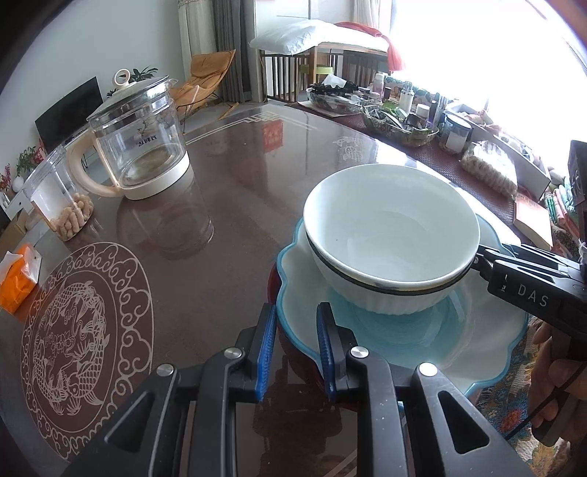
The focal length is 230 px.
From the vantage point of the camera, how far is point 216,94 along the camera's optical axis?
6.630 feet

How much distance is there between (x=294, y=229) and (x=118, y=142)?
30.1 centimetres

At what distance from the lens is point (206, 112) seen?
1.890m

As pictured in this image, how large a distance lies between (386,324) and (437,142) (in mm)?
752

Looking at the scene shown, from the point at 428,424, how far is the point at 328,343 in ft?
0.165

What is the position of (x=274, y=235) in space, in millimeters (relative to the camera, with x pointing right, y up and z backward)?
(-26, 19, -261)

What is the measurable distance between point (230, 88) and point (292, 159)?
7.778ft

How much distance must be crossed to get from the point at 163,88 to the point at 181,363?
1.185 feet

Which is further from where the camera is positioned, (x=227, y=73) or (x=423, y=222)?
(x=227, y=73)

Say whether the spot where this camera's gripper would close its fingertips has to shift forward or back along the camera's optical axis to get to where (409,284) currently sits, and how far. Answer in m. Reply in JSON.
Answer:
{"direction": "back", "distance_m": 0.038}

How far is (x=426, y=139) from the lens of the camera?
0.497 m

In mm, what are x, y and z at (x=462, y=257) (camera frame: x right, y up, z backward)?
(97, -3, -107)

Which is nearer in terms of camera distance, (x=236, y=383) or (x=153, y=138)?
(x=236, y=383)

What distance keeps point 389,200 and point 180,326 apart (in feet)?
0.717

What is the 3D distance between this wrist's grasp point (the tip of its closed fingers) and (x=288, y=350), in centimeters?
7.3

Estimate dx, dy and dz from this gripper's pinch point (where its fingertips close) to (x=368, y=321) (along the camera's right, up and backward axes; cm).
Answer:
(4.8, -1.1, -0.9)

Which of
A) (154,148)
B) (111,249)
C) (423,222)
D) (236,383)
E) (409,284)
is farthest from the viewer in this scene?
(154,148)

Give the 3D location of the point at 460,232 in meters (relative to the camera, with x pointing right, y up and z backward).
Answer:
(0.104, 0.013, -0.116)

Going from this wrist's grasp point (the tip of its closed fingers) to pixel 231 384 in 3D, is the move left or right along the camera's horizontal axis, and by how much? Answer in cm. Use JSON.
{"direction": "left", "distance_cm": 2.2}

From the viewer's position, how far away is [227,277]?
22.8 cm

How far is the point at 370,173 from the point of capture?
0.514 feet

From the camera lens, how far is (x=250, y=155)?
37.1 centimetres

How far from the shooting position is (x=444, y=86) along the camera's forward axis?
1.596 meters

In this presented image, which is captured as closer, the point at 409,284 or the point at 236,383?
the point at 236,383

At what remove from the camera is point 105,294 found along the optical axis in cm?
20.7

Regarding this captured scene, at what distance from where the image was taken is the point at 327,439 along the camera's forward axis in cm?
13.5

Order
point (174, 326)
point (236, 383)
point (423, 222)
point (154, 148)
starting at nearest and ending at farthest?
point (236, 383), point (423, 222), point (174, 326), point (154, 148)
